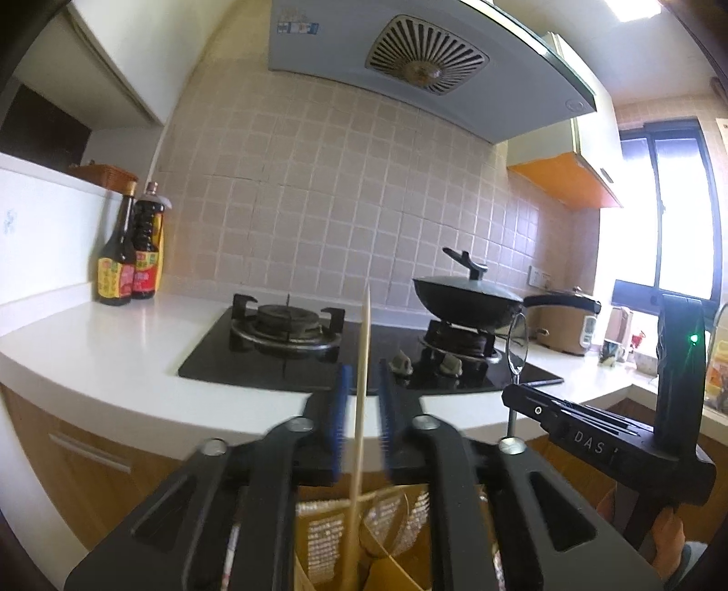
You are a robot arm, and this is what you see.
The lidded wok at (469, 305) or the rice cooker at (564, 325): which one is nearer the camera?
The lidded wok
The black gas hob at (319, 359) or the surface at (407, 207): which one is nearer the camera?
The black gas hob at (319, 359)
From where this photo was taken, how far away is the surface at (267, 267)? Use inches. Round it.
Around 31 inches
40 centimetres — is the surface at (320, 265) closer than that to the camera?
No
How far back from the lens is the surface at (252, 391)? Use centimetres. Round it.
Around 29 centimetres
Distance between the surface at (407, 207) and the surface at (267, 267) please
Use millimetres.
Around 482 millimetres
